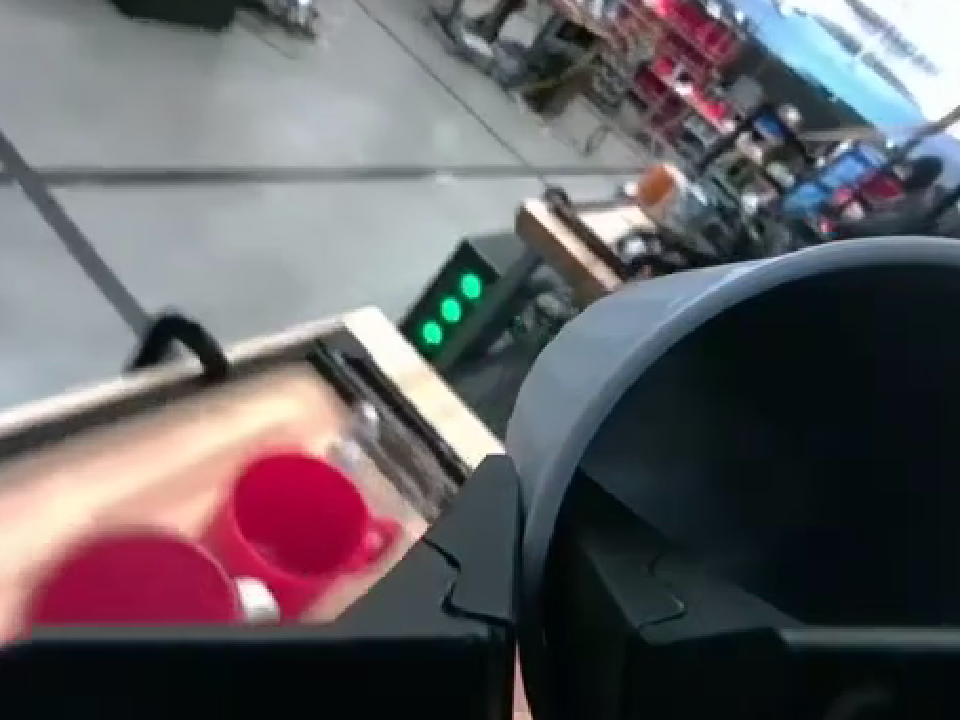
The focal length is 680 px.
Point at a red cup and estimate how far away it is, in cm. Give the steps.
Location: (293, 533)
Edges: (236, 478), (343, 573)
Size in pixels = √((343 − 236)² + (573 − 478)²) = 143 px
Actual size ≈ 8.4 cm
Distance from the camera = focal length × actual size ÷ size in pixels = 680 × 8.4 ÷ 143 = 39.9 cm
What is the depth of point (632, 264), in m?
1.692
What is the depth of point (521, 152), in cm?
523.5
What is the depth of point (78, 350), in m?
1.716
